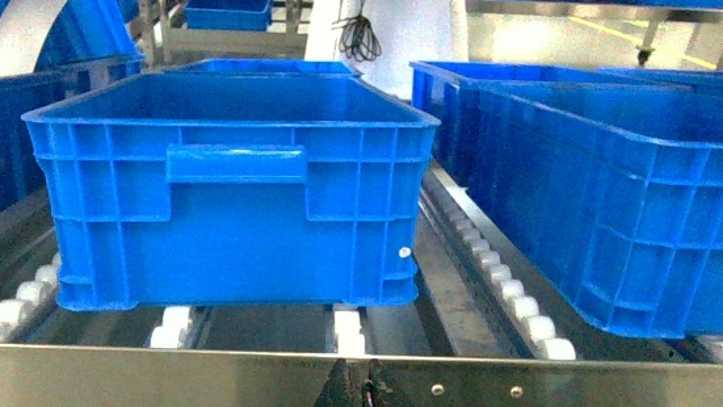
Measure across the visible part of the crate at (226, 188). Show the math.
Physical size ≈ 29.3 cm
Opposite edges: (49, 192), (419, 185)
Apparent size = sqrt((419 - 49)^2 + (192 - 185)^2) = 370 px
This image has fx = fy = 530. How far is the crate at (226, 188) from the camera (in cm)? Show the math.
Distance = focal length * physical size / apparent size = 530 * 29.3 / 370 = 42.0 cm
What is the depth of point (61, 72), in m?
0.776
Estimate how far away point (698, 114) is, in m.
0.749
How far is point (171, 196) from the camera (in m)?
0.415
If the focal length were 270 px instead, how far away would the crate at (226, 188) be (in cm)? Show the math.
Distance = focal length * physical size / apparent size = 270 * 29.3 / 370 = 21.4 cm
